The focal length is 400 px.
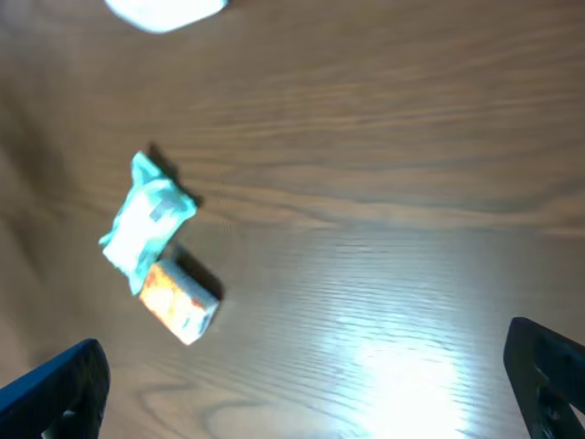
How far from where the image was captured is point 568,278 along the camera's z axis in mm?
259

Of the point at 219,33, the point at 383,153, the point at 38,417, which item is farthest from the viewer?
the point at 219,33

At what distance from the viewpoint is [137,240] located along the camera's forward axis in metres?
0.39

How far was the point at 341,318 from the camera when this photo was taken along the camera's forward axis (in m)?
0.34

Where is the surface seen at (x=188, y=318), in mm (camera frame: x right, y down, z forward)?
(-99, 95, 377)

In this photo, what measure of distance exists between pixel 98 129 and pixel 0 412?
429 mm

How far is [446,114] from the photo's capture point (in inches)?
10.92

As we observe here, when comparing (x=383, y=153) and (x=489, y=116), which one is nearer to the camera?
(x=489, y=116)

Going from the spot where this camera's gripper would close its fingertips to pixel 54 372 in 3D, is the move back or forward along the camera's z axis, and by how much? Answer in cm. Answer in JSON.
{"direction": "back", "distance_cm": 1.9}

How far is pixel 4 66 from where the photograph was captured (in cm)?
49.2

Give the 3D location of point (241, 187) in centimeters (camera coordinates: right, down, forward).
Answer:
(-4.6, -2.9, 36.2)

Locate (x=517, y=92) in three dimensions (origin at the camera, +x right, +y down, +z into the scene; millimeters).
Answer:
(147, -83, 256)

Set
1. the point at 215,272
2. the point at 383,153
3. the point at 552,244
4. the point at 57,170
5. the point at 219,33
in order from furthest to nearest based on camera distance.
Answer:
the point at 57,170
the point at 215,272
the point at 219,33
the point at 383,153
the point at 552,244

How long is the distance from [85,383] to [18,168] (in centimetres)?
54.0

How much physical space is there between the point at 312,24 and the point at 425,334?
10.18 inches

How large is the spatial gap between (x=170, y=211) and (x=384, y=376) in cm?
24.0

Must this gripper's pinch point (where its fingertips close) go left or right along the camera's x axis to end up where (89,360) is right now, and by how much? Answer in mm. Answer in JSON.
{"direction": "left", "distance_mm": 45}

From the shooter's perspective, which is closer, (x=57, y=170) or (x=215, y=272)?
(x=215, y=272)

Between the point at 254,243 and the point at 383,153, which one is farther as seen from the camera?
the point at 254,243

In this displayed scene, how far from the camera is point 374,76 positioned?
29.5 cm

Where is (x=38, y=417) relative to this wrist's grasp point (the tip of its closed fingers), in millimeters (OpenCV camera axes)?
(-46, 1, -24)

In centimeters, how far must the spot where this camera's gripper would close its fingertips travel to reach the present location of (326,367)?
27.6

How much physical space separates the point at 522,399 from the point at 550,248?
211 millimetres

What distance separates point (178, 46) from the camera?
370 millimetres

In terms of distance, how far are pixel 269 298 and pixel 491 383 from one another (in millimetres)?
191

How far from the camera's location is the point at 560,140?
25.0cm

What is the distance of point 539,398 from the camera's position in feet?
0.27
